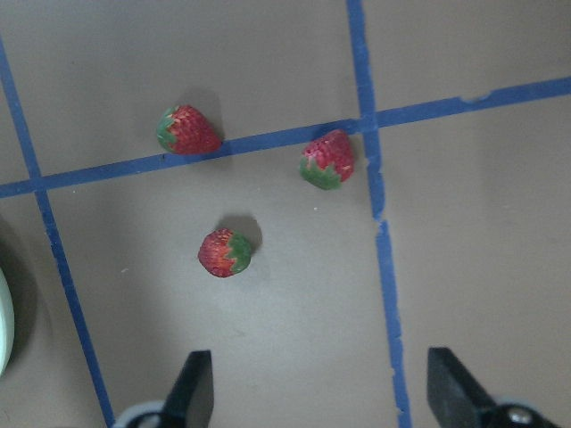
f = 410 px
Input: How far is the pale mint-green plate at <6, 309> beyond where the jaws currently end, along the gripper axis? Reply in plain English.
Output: For the fingertips to be even with the pale mint-green plate, the arm must advance 0.139 meters.
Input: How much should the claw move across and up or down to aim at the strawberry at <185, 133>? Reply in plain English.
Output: The end effector points straight at the strawberry at <185, 133> after shifting 0.073 meters to the left and 0.097 meters up.
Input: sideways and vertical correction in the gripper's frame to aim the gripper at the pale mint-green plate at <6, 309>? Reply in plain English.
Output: Aligning the claw with the pale mint-green plate at <6, 309> in the gripper's frame takes 0.220 meters to the left and 0.027 meters down.
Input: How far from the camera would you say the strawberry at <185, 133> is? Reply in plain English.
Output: The strawberry at <185, 133> has a depth from the camera of 0.245 meters.
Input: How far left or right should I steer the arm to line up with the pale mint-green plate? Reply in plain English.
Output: Centering the tool tip on the pale mint-green plate calls for a sideways translation of 0.220 meters to the left.
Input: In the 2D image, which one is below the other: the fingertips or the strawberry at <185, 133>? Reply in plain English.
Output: In the 2D image, the fingertips are below the strawberry at <185, 133>.
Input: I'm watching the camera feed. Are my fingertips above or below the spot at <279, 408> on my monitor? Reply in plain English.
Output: In the camera image, the fingertips are above the spot at <279, 408>.
